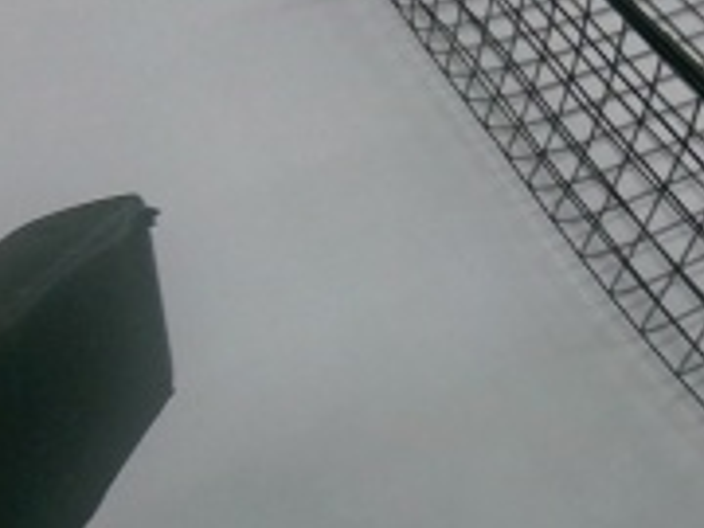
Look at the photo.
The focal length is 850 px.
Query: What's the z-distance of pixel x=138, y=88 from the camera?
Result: ~27.1 centimeters.
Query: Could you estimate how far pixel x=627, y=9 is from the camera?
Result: ~16.8 centimeters.
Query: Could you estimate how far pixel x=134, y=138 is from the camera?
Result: ~25.7 centimeters.
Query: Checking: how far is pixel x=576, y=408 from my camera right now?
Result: ~19.6 centimeters.
